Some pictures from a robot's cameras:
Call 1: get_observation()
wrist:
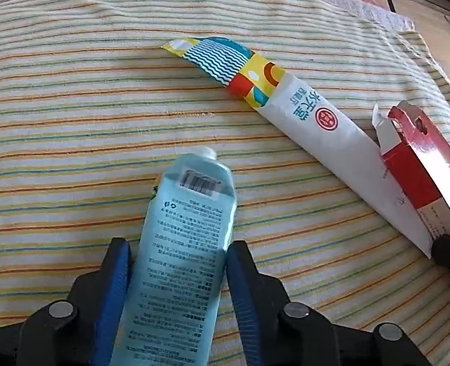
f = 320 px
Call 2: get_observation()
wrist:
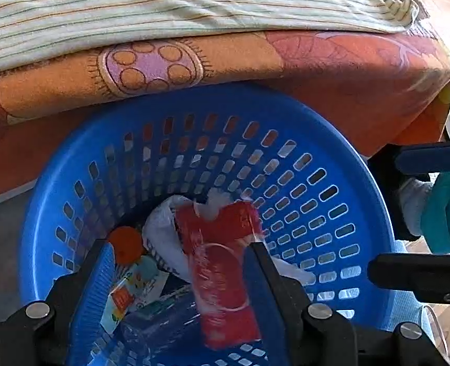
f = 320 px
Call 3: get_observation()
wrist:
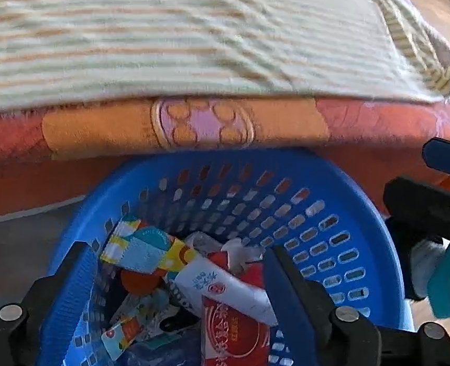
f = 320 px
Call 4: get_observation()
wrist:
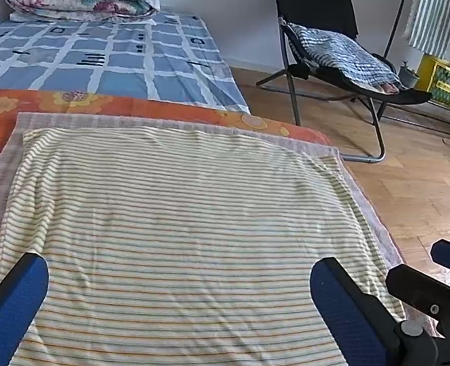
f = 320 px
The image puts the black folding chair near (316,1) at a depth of 59.9 inches.
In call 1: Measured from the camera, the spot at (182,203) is 4.8 inches away.
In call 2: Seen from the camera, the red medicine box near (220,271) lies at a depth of 12.0 inches.
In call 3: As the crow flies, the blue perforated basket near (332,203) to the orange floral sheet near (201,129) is 5.8 inches.
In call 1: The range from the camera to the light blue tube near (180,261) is 4.5 inches.
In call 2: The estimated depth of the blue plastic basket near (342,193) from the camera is 10.0 inches.
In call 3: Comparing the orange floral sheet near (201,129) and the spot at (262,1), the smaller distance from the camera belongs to the orange floral sheet near (201,129).
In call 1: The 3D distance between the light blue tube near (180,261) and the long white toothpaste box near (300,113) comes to 4.0 inches.
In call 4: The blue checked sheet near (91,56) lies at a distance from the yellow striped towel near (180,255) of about 30.5 inches.
